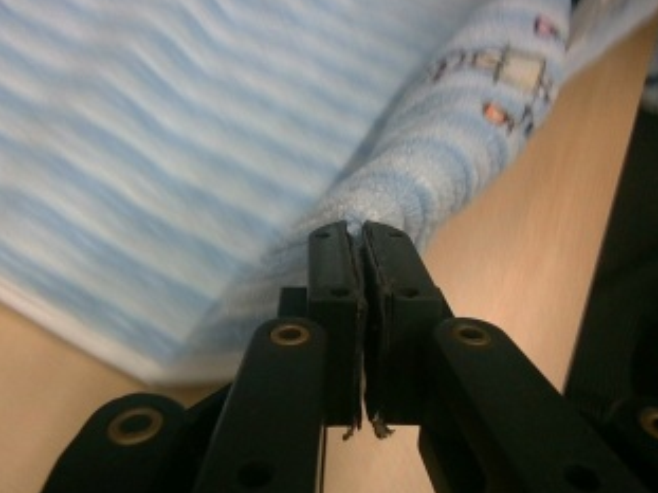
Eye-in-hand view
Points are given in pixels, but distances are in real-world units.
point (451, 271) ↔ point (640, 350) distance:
11 cm.
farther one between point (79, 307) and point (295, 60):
Point (295, 60).
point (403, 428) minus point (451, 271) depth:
-3 cm.
